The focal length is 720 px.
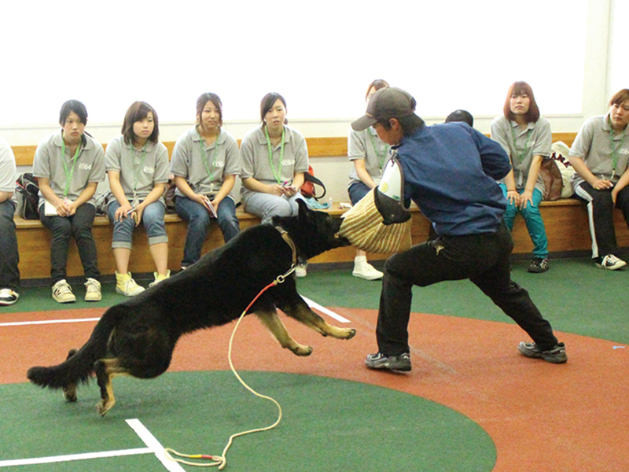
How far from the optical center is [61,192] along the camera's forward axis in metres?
6.58

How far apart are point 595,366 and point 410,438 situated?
63.9 inches

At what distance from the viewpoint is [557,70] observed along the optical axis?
920 cm

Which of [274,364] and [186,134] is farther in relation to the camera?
[186,134]

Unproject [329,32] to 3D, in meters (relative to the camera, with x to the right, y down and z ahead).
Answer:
(0.18, -2.40, 8.47)

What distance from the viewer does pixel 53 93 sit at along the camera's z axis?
7.76 metres

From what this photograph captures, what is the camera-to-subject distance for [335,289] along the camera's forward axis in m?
6.41

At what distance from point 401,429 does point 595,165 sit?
536 cm

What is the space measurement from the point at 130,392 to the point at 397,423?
1.45 metres

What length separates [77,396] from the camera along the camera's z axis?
3782 mm

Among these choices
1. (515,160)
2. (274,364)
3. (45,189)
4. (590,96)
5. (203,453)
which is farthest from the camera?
(590,96)

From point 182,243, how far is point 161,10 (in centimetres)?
278

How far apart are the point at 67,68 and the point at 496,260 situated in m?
5.66

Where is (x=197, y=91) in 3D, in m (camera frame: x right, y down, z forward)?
(-1.33, -1.64, 8.15)

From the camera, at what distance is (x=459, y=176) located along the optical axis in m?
3.78

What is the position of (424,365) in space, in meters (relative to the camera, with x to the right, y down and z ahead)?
(0.66, 0.78, 4.32)

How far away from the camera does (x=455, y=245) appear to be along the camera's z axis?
12.8ft

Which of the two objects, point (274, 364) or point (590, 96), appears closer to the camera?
point (274, 364)

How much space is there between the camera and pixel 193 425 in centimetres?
337

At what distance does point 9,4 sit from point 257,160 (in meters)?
3.19

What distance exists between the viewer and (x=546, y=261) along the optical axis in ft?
23.6

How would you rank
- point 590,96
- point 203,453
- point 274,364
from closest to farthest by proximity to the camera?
point 203,453 → point 274,364 → point 590,96

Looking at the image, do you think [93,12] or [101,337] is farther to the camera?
[93,12]
